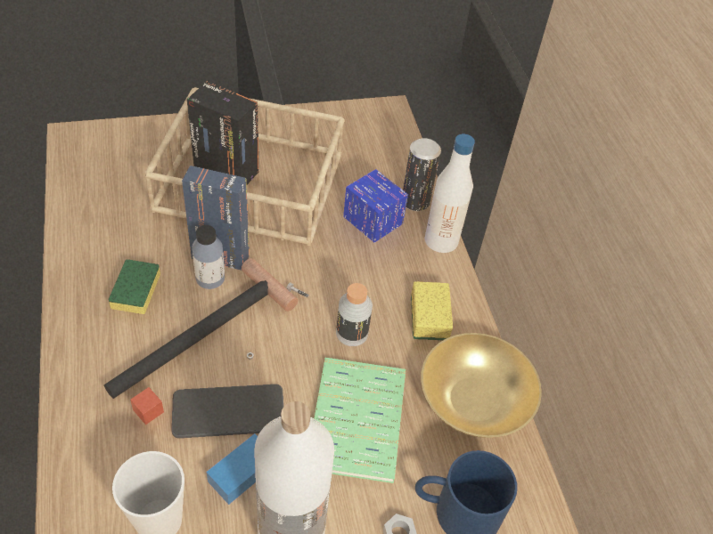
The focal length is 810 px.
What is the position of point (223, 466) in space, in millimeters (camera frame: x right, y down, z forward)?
(-179, 269, 1094)

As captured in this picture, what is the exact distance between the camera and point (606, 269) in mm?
1512

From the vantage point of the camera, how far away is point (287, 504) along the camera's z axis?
90.5 cm

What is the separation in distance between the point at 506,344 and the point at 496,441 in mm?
148

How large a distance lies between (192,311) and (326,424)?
29.4 centimetres

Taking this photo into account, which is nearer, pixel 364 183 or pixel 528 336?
pixel 364 183

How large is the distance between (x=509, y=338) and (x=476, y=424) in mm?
866

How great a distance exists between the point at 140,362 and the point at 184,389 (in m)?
0.076

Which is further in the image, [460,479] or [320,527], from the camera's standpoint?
[460,479]

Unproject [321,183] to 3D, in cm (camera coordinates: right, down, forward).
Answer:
(-5.9, -14.0, 136.6)

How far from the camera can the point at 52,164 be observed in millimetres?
1476

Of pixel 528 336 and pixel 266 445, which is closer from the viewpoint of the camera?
pixel 266 445

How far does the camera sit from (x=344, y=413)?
118.0 centimetres

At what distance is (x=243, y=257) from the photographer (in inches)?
52.58

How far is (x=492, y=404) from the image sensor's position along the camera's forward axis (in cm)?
121.9

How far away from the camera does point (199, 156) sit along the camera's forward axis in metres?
1.458

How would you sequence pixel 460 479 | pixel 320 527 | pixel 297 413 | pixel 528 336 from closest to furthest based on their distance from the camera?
pixel 297 413 < pixel 320 527 < pixel 460 479 < pixel 528 336

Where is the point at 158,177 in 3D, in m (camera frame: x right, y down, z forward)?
(-0.328, -0.148, 1.347)

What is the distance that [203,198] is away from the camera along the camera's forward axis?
4.059 feet

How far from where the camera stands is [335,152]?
1476 mm

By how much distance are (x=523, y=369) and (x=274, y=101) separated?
126.4cm

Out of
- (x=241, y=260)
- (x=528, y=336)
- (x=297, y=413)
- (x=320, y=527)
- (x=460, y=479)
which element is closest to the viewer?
(x=297, y=413)

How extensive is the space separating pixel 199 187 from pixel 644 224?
2.417 ft
